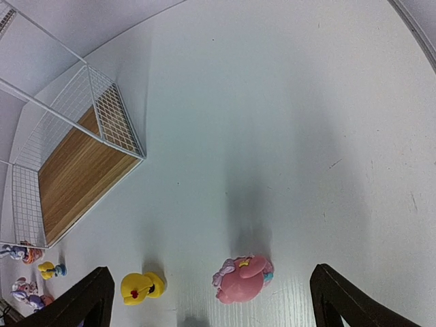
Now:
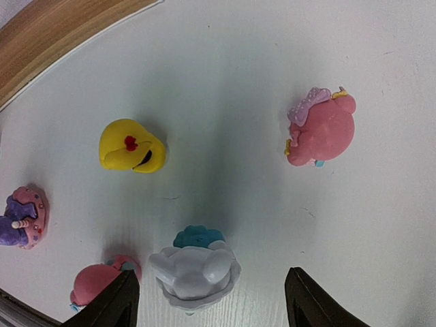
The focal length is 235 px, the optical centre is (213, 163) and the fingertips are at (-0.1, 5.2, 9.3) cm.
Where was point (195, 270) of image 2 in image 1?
out of view
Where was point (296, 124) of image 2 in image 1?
[217, 284]
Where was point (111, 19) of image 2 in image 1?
[112, 181]
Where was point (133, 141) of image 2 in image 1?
[136, 292]
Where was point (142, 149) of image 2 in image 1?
[143, 293]
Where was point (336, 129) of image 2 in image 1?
[237, 291]
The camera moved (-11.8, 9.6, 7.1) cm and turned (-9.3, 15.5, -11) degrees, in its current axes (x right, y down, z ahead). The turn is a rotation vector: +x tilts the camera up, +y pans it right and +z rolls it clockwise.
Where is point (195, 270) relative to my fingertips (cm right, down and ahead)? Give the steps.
Same point in image 1: out of view, so can't triangulate
Estimated depth ≈ 11.0 cm
Right of the camera ≈ -0.9 cm
Down from the camera ≈ 5.4 cm
From the fingertips = (right, down, depth) - fingertips = (-0.9, 5.4, 11.0) - (-0.1, 5.2, 9.3) = (-0.8, 0.2, 1.7) cm
Between the fingers? maybe
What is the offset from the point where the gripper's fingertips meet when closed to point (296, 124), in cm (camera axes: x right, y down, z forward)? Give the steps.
Same point in image 1: (217, 284)
Lens distortion: large, but it has little effect on this depth
With the camera's turn undone = (217, 284) rotated by (9.3, -15.5, 11) degrees = (135, 236)
Parallax in x = 135 - 296 = -161 px
Pixels from centre = 135 - 213 = -78 px
Depth = (focal length × move right - pixels from centre × move ahead) / parallax = (235 × (-11.8) - (-78) × 7.1) / (-161) = (-2773 - (-553.8)) / (-161) = -2219.2 / (-161) = 13.8 cm
Right of the camera ≈ 5.2 cm
Down from the camera ≈ -2.5 cm
From the fingertips = (right, down, depth) - fingertips = (5.2, -2.5, 13.8) - (-0.1, 5.2, 9.3) = (5.3, -7.7, 4.5) cm
Between the fingers? no
